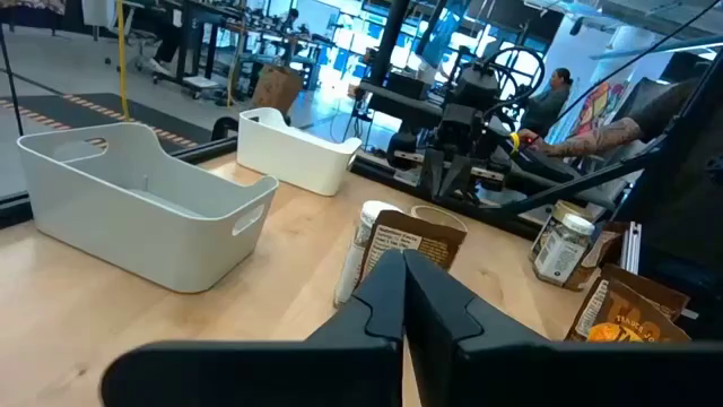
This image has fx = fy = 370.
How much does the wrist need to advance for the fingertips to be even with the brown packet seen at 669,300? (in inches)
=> 7.9
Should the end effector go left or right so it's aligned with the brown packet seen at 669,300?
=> right
